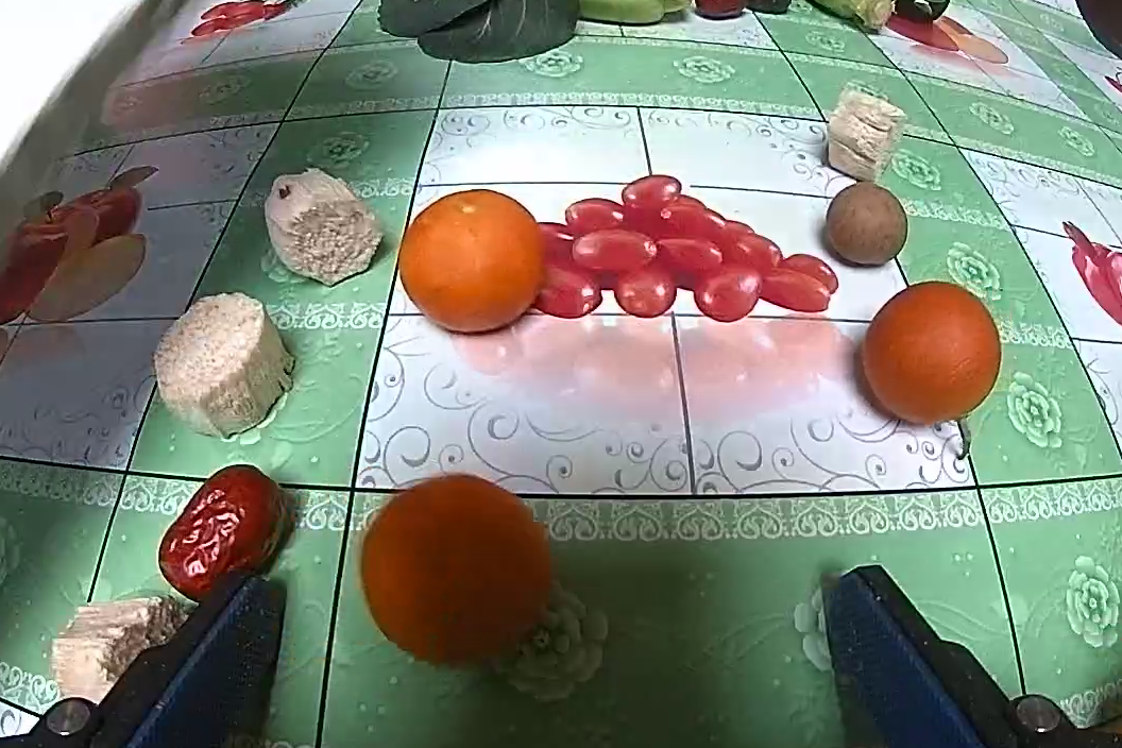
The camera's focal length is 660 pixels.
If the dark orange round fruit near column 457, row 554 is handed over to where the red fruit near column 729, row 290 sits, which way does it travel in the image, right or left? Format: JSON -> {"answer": "right"}
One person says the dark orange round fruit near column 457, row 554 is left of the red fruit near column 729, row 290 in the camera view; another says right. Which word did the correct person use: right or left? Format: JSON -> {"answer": "left"}
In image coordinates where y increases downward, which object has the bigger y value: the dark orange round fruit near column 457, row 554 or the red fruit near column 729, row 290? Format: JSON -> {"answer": "the dark orange round fruit"}
